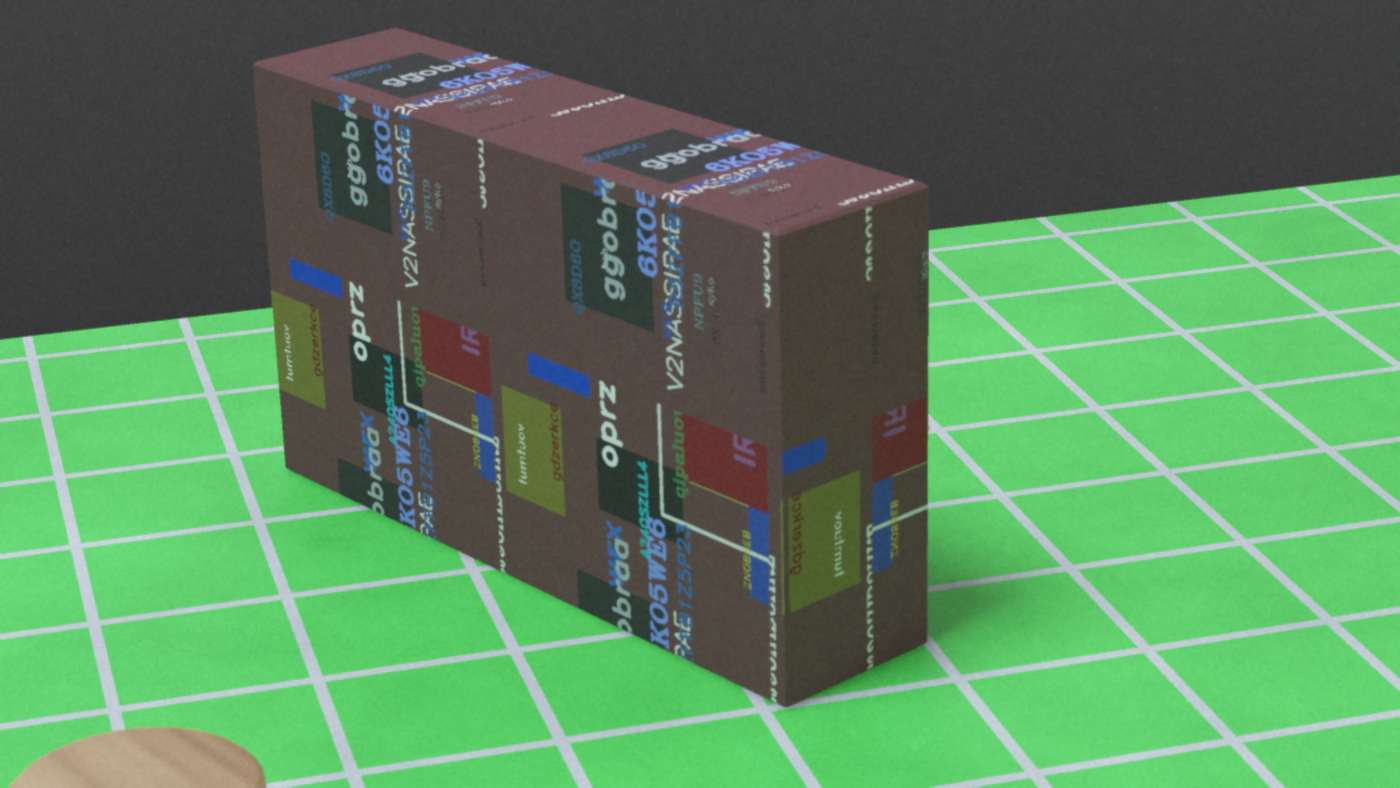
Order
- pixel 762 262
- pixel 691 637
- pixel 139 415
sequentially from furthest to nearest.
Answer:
pixel 139 415, pixel 691 637, pixel 762 262

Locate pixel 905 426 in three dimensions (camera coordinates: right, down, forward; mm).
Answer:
(40, 6, 588)

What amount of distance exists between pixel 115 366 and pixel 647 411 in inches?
8.63

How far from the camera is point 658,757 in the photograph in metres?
0.570

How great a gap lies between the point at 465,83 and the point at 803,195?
106 millimetres

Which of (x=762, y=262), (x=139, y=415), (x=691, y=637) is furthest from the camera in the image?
(x=139, y=415)

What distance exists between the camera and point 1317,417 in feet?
2.347

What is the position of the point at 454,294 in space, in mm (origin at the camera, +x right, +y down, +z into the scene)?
(-51, -21, 631)

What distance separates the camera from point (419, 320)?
643 mm

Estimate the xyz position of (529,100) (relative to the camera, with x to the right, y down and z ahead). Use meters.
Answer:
(-0.035, -0.061, 0.631)

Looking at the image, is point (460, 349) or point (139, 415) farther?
point (139, 415)

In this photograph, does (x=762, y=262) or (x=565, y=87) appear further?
(x=565, y=87)

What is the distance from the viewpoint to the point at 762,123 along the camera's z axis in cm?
373.7

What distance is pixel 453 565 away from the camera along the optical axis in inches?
25.62

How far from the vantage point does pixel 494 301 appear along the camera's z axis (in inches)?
24.45

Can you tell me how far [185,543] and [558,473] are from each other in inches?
3.76

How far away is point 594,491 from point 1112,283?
0.235 meters

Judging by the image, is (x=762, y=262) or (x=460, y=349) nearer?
(x=762, y=262)

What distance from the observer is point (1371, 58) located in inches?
155.10

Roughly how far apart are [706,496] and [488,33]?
3.617 metres

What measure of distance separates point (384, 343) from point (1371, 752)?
0.226m

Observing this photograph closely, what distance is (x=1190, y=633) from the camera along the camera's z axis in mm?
613

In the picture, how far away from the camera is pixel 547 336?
0.611m
